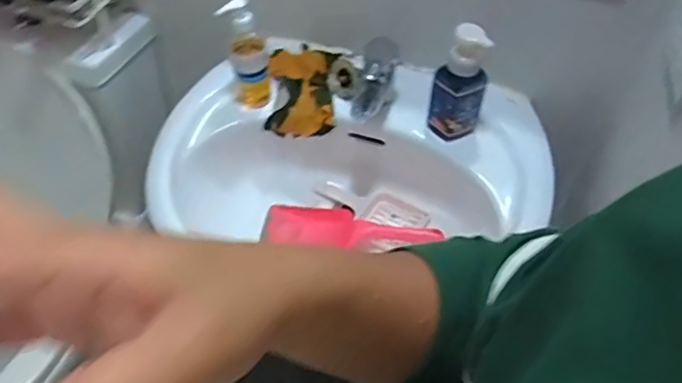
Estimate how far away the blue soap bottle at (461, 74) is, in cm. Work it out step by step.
Opposite edges: (476, 24), (444, 140)
Actual span ≈ 16.3 cm
Span in pixels = √((476 - 444)² + (140 - 24)²) = 120 px
Focal length ≈ 580 px
Distance = focal length · actual span / span in pixels = 580 · 16.3 / 120 = 78.8 cm
